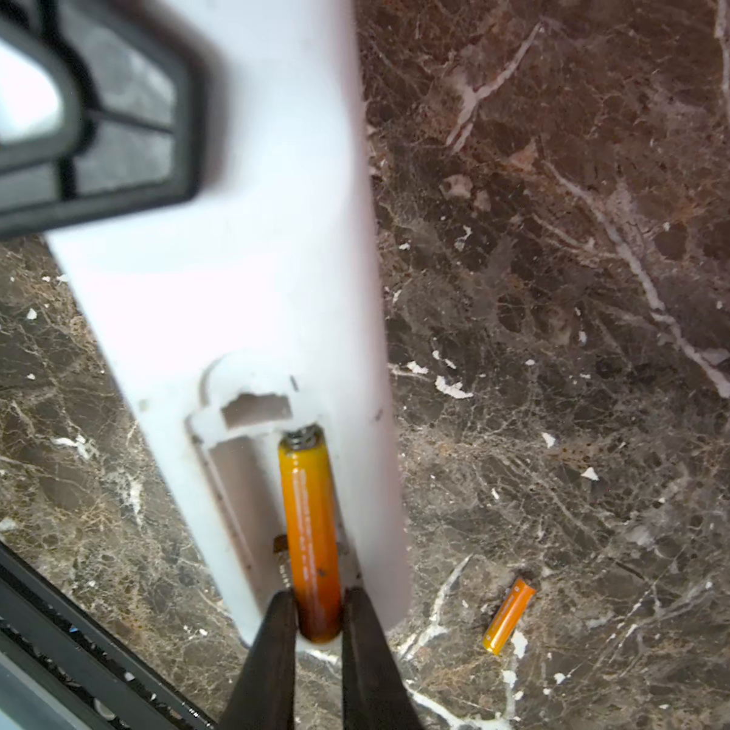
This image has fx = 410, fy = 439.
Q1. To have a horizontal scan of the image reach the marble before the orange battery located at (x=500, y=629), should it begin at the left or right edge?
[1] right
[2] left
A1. 1

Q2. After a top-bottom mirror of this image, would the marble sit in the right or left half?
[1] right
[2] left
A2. 1

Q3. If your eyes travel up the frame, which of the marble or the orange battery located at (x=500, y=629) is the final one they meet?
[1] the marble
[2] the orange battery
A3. 1

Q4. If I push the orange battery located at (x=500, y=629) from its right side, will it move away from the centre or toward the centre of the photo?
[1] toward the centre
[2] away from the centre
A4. 1

